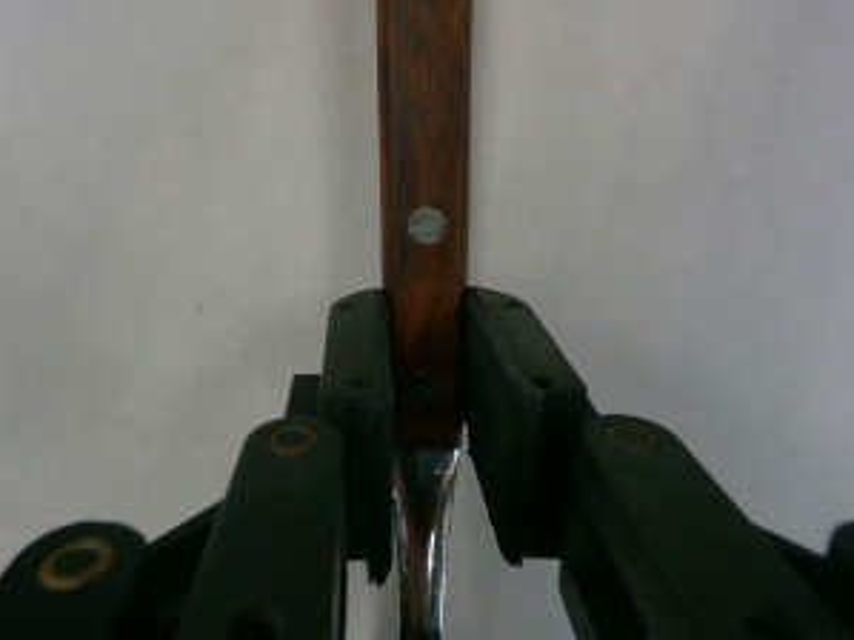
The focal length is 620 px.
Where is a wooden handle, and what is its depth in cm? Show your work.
Pixel: (429, 390)
Endpoints: (384, 201), (466, 201)
Apparent span = 466 - 384 = 82 px
Actual span ≈ 1.1 cm
Distance = focal length * actual span / apparent span = 620 * 1.1 / 82 = 8.3 cm
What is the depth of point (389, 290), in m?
0.088
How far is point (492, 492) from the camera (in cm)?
7.8
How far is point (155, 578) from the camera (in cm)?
5.8
